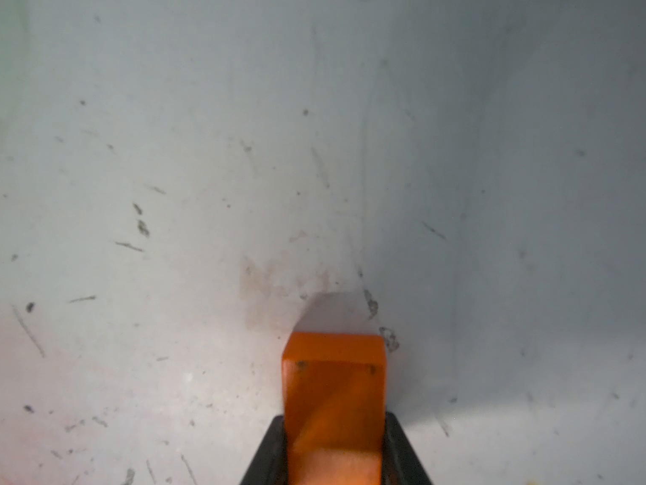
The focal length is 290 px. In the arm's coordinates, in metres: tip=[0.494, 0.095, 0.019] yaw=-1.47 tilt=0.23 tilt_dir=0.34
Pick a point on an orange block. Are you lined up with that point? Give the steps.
Orange block: at (332, 367)
Where the gripper would land: (328, 426)
Error right in the image ≈ 0.002 m
Error up in the image ≈ 0.029 m
Image right, in the arm's axes = (cos(yaw), sin(yaw)) = (cos(-1.47), sin(-1.47)) = (0.101, -0.995)
Image up, in the arm's axes = (-sin(yaw), cos(yaw)) = (0.995, 0.101)
Move = error right × image right + error up × image up = 0.002 × (0.101, -0.995) + 0.029 × (0.995, 0.101) = (0.029, 0.001) m
New position = tip + move = (0.494, 0.095) + (0.029, 0.001) = (0.523, 0.096) m
Length of the move = √(0.029² + 0.001²) = 0.029 m
Lined up (within 0.02 m)? 0.029 ≥ 0.02, so no
